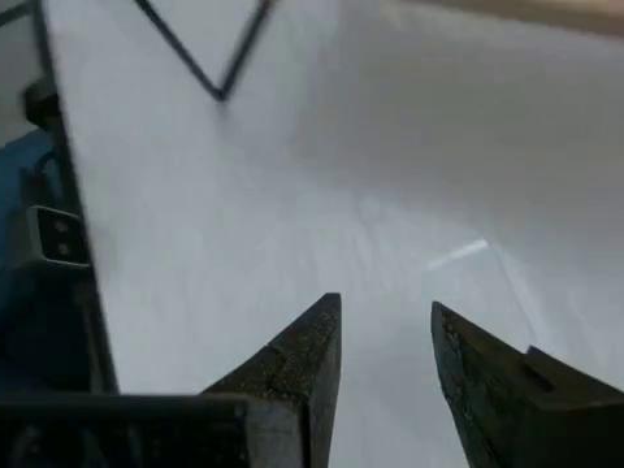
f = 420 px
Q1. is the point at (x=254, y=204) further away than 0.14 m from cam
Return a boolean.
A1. True

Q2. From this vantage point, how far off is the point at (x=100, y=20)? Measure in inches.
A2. 15.1

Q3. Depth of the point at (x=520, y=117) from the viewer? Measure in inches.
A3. 10.5

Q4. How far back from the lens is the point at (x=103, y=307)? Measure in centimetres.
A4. 31.8

